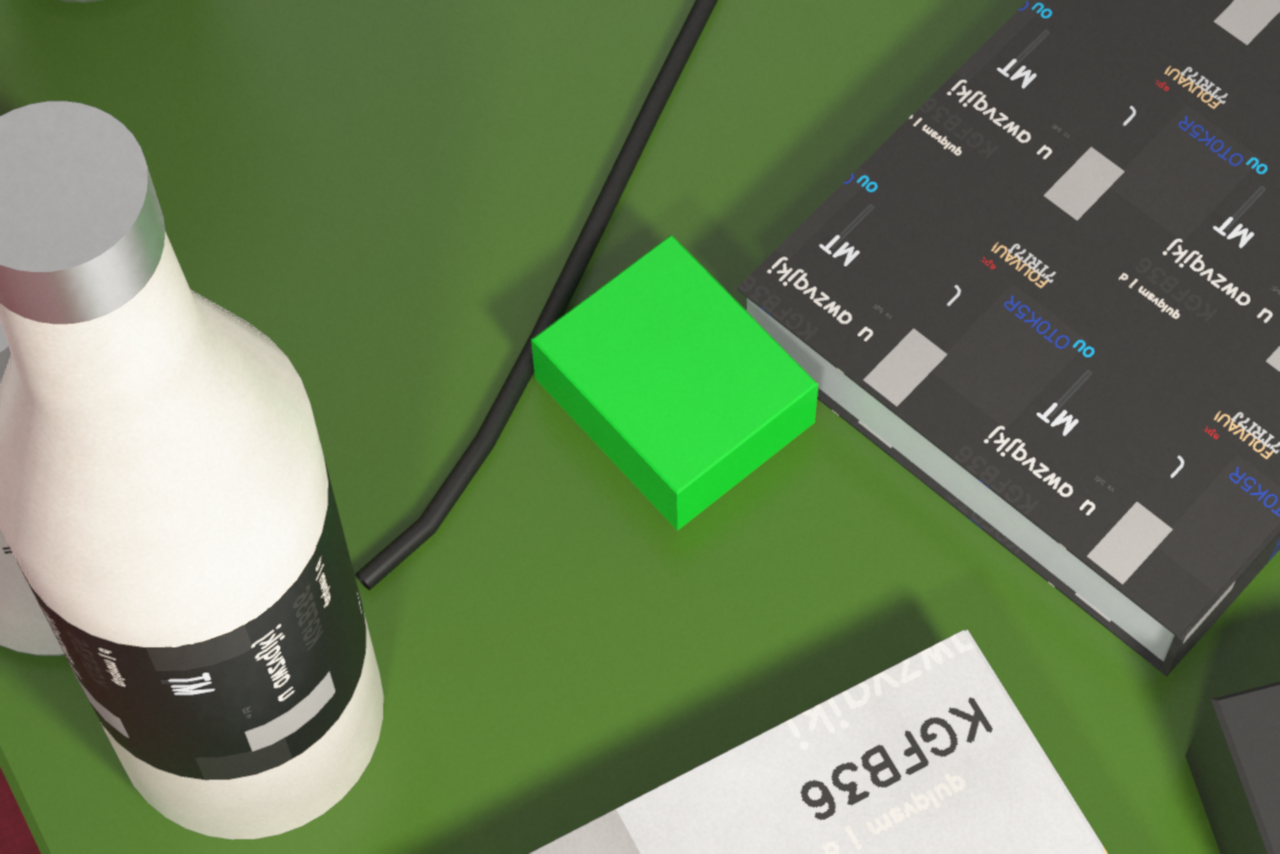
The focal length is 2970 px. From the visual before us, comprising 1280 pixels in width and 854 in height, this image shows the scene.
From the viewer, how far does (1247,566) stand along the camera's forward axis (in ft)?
2.127

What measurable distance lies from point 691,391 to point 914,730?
9.4cm

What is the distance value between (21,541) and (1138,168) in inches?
11.47

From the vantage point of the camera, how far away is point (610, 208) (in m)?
0.709

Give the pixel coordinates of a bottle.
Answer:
(171, 499)

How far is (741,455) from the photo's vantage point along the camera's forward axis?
0.669 m

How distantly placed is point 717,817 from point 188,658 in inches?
5.11

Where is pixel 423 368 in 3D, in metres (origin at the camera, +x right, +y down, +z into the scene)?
(-0.051, -0.014, 0.696)

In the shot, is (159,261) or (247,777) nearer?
(159,261)

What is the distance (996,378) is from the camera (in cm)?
66.8

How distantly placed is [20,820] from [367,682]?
3.413ft

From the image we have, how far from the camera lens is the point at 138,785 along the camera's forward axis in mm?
642

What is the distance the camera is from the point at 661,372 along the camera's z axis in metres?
0.671

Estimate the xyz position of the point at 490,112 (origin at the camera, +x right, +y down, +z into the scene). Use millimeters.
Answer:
(-37, -77, 726)

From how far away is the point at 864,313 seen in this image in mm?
675

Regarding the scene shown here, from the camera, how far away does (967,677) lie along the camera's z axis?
635 mm

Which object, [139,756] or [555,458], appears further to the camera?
[555,458]
